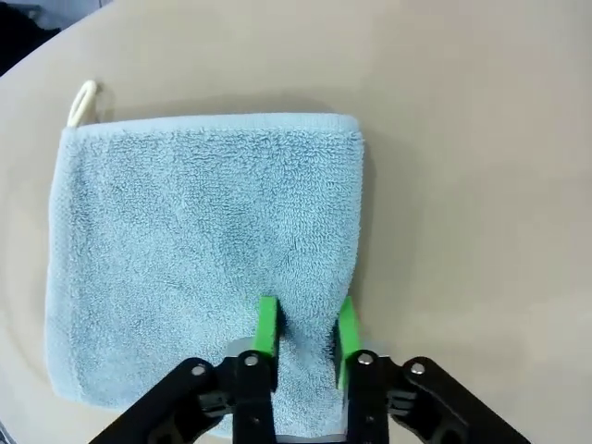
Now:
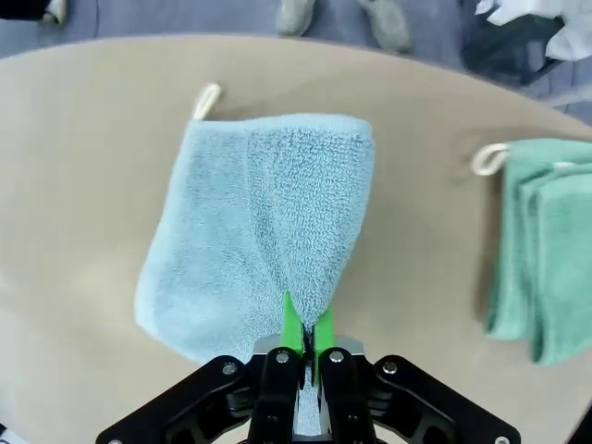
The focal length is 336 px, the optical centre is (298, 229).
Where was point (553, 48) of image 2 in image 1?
out of view
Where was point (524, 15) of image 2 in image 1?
out of view
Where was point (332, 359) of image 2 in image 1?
on the gripper
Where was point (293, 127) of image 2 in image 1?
moved
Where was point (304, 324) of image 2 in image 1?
moved
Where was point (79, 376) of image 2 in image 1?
out of view
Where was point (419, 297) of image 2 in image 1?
out of view
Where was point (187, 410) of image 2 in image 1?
on the gripper
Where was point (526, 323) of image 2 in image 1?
out of view
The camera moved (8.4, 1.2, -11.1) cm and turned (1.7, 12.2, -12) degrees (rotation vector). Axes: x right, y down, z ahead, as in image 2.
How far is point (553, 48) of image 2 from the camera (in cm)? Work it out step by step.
In image 1: out of view, so can't triangulate
Depth ≈ 62.5 cm
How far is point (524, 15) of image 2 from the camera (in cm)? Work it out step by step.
In image 1: out of view, so can't triangulate
Depth ≈ 59.2 cm
